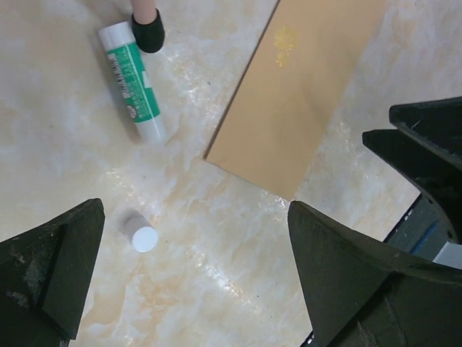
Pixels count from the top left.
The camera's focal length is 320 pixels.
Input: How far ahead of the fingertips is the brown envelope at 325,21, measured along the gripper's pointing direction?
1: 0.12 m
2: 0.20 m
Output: 2
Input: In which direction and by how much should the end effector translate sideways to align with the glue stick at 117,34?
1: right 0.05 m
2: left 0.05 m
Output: 2
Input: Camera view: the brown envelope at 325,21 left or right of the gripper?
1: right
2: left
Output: 1
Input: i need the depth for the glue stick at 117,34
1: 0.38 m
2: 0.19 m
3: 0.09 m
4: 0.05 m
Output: 2
